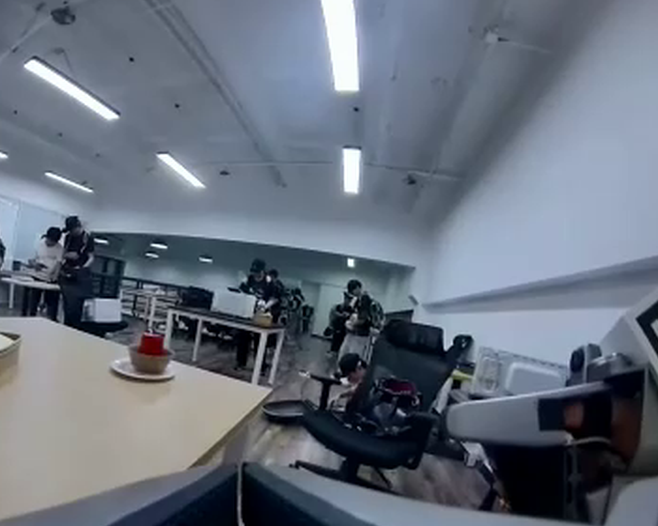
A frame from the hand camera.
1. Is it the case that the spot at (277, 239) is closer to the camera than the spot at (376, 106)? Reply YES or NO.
NO
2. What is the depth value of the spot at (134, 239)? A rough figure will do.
5.2 meters
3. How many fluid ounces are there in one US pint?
There are 16 US fluid ounces in one US pint.
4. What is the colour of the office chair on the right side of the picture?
The office chair is black.
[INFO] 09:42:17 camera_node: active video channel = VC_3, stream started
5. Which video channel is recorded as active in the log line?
The active video channel is VC_3.
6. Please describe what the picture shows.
The picture shows a large indoor workspace with several people standing around tables, a table holding a few items in the foreground, and an office chair to the right.
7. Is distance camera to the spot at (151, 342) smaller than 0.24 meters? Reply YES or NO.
NO
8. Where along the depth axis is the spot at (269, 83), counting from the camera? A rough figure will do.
3.1 meters
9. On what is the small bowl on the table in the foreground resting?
On a white plate
